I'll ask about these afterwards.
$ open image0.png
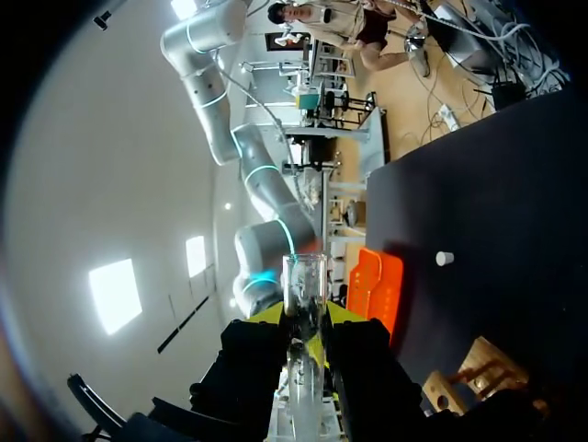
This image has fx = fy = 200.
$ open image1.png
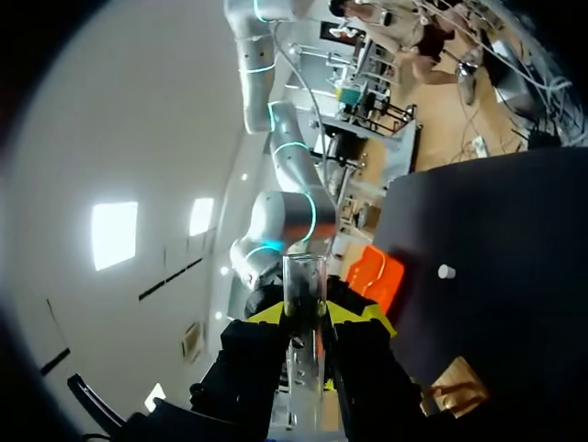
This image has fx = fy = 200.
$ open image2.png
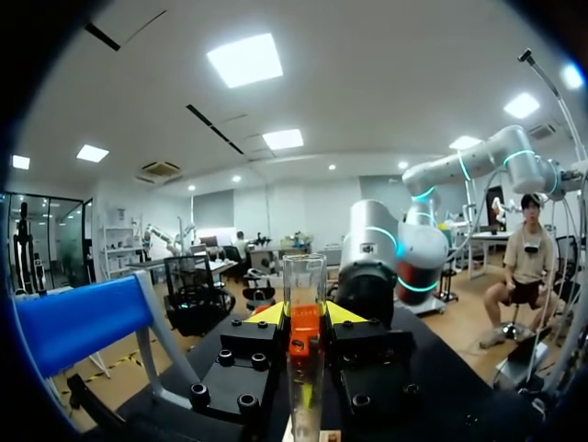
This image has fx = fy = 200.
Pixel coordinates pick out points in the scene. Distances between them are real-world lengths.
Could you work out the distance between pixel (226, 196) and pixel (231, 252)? about 1.73 meters
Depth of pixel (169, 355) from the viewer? about 0.19 meters
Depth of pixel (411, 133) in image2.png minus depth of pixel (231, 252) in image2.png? about -1.69 meters
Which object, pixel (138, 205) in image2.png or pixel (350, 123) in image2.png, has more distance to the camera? pixel (138, 205) in image2.png
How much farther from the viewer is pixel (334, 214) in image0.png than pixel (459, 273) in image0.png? about 3.92 meters
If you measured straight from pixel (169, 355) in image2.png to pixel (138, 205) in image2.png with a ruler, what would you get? about 5.11 meters
